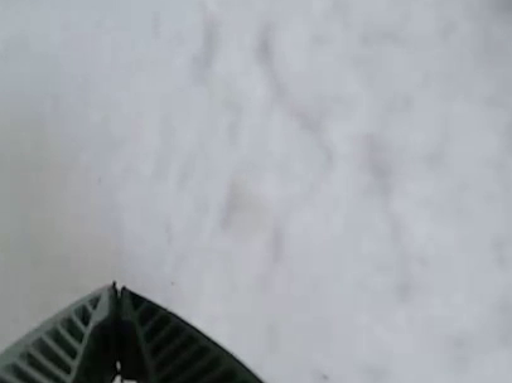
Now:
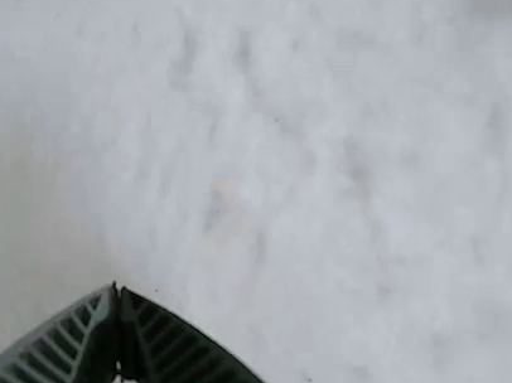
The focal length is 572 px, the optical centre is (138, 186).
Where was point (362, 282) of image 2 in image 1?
[381, 281]
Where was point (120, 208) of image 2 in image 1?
[137, 201]
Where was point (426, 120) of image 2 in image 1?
[450, 119]
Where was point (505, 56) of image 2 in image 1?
out of view
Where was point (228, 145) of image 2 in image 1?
[248, 140]
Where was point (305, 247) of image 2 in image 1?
[324, 244]
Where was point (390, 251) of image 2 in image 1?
[410, 250]
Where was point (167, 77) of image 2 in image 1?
[187, 71]
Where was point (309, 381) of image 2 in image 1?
[325, 379]
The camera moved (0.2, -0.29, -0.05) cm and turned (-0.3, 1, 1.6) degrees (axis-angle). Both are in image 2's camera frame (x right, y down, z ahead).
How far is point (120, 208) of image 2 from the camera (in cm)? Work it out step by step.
In image 1: (137, 201)
Lens distortion: small
With the camera's turn undone = (137, 201) rotated by (0.3, -1, -1.6) degrees = (127, 198)
Shift in y = 198 - 208 = -10 px
Pixels from centre = 198 - 186 = 12 px
Depth = (focal length * move down - pixels from centre * move ahead) / shift = (572 * (-0.29) - 12 * (-0.05)) / (-10) = (-165.88 - (-0.6)) / (-10) = -165.28 / (-10) = 16.5 cm
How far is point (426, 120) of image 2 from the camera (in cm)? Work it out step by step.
In image 1: (450, 119)
Lens distortion: small
With the camera's turn undone = (450, 119) rotated by (0.3, -1, -1.6) degrees = (435, 108)
Shift in y = 108 - 120 = -12 px
Pixels from centre = 108 - 186 = -78 px
Depth = (focal length * move down - pixels from centre * move ahead) / shift = (572 * (-0.29) - (-78) * (-0.05)) / (-12) = (-165.88 - 3.9) / (-12) = -169.78 / (-12) = 14.1 cm
